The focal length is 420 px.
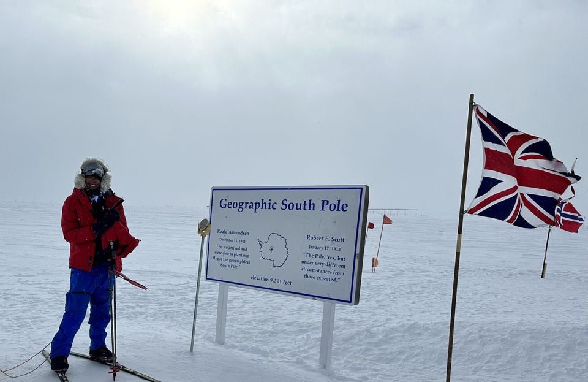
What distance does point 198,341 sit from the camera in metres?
5.46

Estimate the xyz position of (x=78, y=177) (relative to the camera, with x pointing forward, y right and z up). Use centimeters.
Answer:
(391, -199, 12)

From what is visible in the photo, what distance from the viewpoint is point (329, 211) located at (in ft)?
14.8

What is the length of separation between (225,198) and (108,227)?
1.82 meters

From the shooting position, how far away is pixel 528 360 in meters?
5.55

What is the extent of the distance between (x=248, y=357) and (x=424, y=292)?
6.03 m

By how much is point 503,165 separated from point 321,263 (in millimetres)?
2123

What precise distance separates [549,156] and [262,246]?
3.24m

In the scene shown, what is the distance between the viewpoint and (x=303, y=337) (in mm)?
6121

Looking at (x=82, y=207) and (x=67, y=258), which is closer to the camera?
(x=82, y=207)

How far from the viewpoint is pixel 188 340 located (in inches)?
211

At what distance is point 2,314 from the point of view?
20.7ft

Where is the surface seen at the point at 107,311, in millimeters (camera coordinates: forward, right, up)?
(4133, -1819, -1171)

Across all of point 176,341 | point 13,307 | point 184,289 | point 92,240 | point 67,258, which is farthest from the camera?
point 67,258

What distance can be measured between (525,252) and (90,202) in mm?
22620

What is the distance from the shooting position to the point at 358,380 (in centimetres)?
466

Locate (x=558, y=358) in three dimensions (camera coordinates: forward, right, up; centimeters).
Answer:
(557, 348, -220)

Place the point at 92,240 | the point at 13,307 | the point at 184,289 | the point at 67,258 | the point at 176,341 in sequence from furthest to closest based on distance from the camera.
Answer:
the point at 67,258
the point at 184,289
the point at 13,307
the point at 176,341
the point at 92,240

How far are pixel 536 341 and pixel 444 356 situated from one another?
136 centimetres

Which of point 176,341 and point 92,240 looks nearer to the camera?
point 92,240

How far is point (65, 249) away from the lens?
48.6ft

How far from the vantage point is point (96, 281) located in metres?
3.92

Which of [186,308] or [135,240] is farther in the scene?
[186,308]
